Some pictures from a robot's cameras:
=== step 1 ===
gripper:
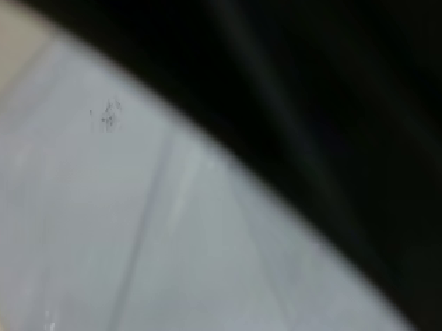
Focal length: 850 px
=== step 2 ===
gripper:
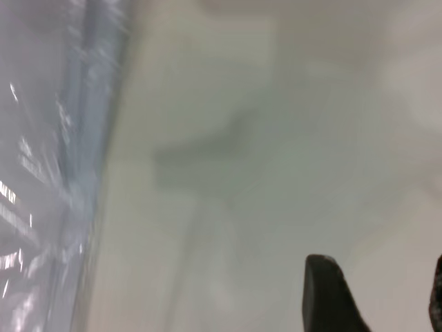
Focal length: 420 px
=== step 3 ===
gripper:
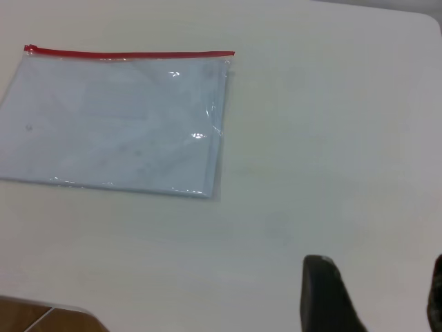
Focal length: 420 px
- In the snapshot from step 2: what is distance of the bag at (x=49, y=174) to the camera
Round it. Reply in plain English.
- Estimated at 21 cm.
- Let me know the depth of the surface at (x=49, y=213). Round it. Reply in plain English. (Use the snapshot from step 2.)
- It's roughly 21 cm from the lens.
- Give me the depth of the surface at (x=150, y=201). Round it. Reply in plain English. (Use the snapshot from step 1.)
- Depth: 31 cm.
